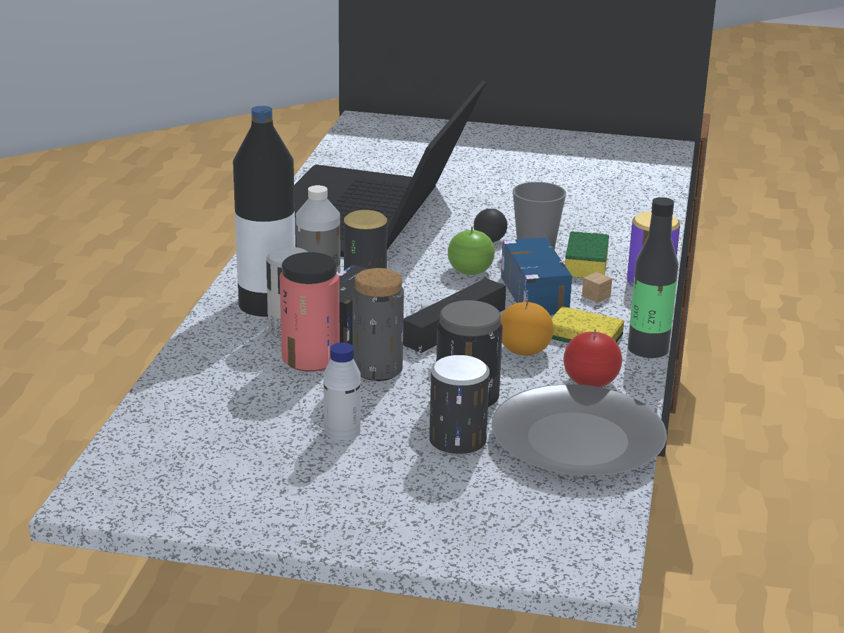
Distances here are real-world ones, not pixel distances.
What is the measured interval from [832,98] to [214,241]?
251.1cm

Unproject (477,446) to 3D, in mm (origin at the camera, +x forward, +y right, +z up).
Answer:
(1900, 71, -166)

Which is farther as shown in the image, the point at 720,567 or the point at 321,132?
the point at 321,132

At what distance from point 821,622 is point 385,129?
1261 millimetres

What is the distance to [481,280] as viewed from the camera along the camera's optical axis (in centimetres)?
226.2

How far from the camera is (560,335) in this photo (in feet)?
7.144

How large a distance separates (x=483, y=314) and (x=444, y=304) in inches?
8.87

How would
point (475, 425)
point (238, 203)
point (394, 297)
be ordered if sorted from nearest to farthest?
1. point (475, 425)
2. point (394, 297)
3. point (238, 203)

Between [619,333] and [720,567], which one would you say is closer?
[619,333]

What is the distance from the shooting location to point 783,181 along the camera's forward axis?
474.2cm

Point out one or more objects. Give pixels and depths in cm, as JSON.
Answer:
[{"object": "plate", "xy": [579, 430], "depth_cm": 195.3}, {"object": "sponge", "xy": [584, 323], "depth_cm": 218.1}]

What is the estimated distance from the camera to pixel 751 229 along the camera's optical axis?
14.429 feet

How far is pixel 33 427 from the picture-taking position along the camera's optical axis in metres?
3.329

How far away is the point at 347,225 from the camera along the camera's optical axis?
2.250 m

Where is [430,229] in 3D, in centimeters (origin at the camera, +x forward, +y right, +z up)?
(253.3, 1.5, 14.8)

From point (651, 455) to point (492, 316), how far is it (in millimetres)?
277

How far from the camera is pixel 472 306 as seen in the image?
1.990m

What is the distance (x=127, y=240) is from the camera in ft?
13.897
